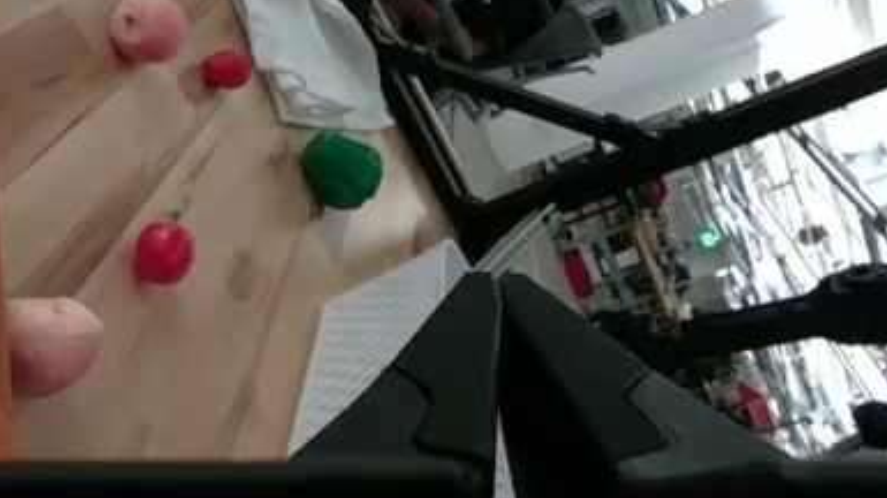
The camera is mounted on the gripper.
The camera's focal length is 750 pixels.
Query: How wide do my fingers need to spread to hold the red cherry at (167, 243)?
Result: about 0.9 in
